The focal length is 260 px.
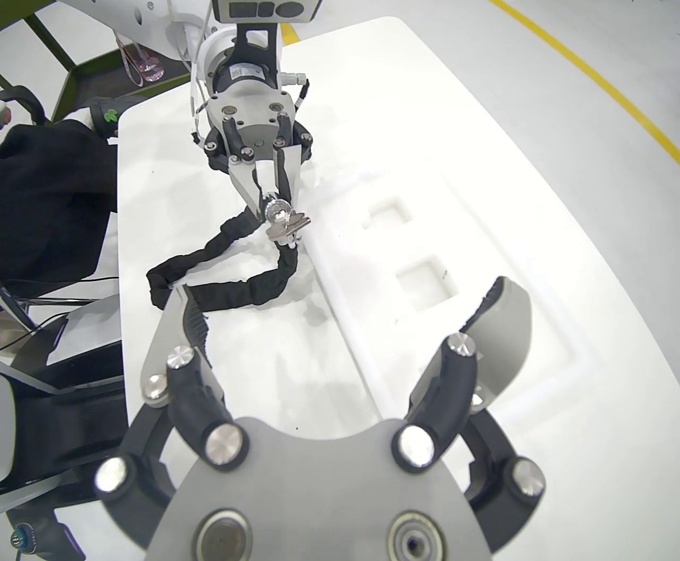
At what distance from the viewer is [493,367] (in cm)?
7.6

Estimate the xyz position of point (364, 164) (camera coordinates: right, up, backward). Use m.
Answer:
(0.049, 0.155, -0.358)

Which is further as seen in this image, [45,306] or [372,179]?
[45,306]

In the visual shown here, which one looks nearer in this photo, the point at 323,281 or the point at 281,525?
the point at 281,525

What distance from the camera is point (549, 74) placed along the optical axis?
125.8 cm

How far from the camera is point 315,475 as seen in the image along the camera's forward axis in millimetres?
54

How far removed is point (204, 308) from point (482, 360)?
0.32 meters

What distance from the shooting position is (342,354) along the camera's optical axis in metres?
0.29

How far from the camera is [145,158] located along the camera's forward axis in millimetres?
419

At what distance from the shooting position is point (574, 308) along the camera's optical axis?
267 millimetres

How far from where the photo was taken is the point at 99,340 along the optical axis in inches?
22.00

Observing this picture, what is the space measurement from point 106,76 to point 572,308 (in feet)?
4.47

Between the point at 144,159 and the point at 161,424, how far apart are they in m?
0.49

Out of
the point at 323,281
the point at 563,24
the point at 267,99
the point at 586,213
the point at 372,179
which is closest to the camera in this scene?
the point at 267,99

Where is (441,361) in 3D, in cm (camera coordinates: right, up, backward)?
(3.4, -2.6, -7.5)

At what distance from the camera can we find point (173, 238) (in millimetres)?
360

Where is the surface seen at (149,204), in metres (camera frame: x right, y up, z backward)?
(-0.277, 0.107, -0.386)

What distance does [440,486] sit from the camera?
0.172 ft

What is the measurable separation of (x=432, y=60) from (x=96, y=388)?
0.99 metres

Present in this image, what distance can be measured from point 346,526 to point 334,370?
24.0 cm

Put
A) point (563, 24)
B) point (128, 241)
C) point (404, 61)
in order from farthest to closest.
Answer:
point (563, 24)
point (404, 61)
point (128, 241)

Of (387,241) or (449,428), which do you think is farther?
(387,241)

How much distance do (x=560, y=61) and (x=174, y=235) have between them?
2.17m
